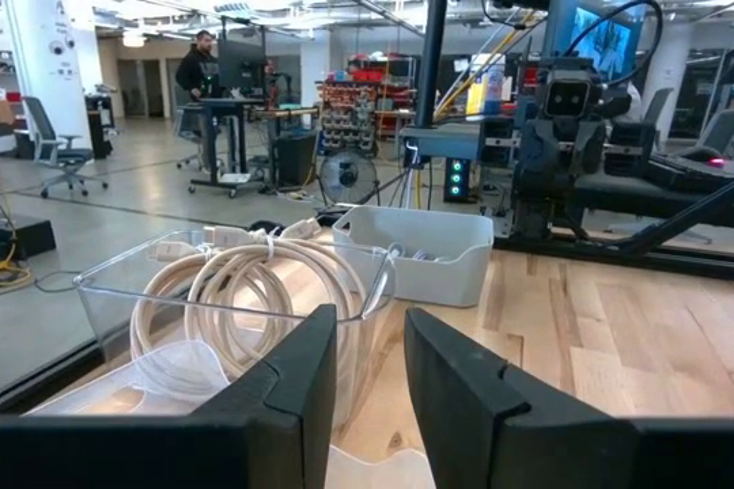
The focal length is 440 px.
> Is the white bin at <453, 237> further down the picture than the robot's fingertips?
no
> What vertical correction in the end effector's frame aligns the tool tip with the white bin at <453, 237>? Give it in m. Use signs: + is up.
-0.098
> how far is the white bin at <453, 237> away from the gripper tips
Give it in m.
0.398
